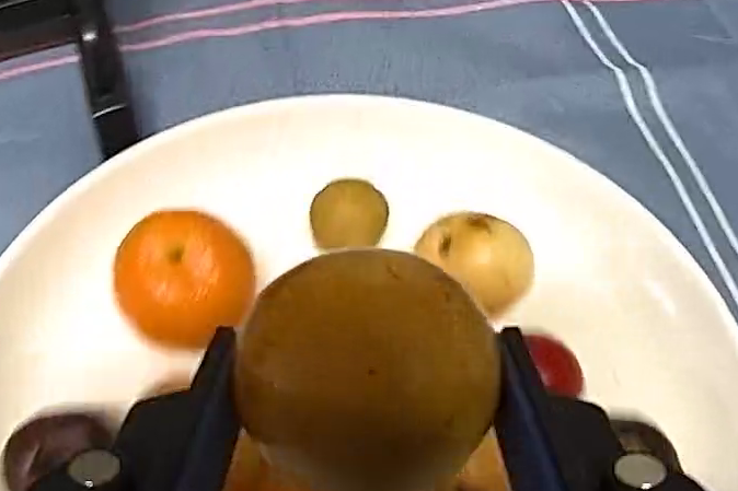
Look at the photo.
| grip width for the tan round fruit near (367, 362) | 4.2 centimetres. |
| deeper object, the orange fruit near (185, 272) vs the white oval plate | The white oval plate. |
